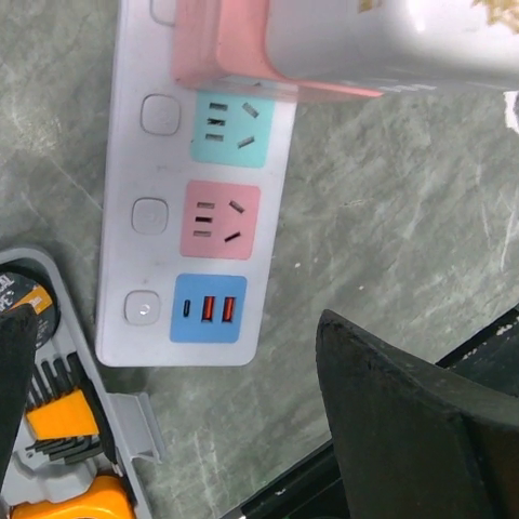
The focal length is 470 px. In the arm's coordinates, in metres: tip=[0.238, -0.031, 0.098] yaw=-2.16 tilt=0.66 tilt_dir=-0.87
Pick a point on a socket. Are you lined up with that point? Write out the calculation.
Socket: at (233, 119)
Where the gripper would land, going straight down: (153, 267)
Offset right in the picture ≈ 0.035 m
Offset up in the picture ≈ 0.063 m
Picture right, in the arm's axes = (cos(yaw), sin(yaw)) = (cos(-2.16), sin(-2.16)) = (-0.556, -0.831)
Picture up, in the arm's axes = (-sin(yaw), cos(yaw)) = (0.831, -0.556)
Move = offset right * picture right + offset up * picture up = 0.035 * (-0.556, -0.831) + 0.063 * (0.831, -0.556) = (0.033, -0.064) m
Goal = tip + move = (0.238, -0.031) + (0.033, -0.064) = (0.271, -0.095) m
Length of the move = sqrt(0.033^2 + (-0.064)^2) = 0.072 m
Lined up (within 0.02 m)? 0.072 >= 0.02, so no
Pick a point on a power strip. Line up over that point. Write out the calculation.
Power strip: at (198, 143)
Where the gripper would land, going straight down: (153, 267)
Offset right in the picture ≈ 0.019 m
Offset up in the picture ≈ 0.054 m
Picture right, in the arm's axes = (cos(yaw), sin(yaw)) = (cos(-2.16), sin(-2.16)) = (-0.556, -0.831)
Picture up, in the arm's axes = (-sin(yaw), cos(yaw)) = (0.831, -0.556)
Move = offset right * picture right + offset up * picture up = 0.019 * (-0.556, -0.831) + 0.054 * (0.831, -0.556) = (0.034, -0.046) m
Goal = tip + move = (0.238, -0.031) + (0.034, -0.046) = (0.272, -0.077) m
Length of the move = sqrt(0.034^2 + (-0.046)^2) = 0.057 m
Lined up to begin with (within 0.02 m)? 0.057 >= 0.02, so no
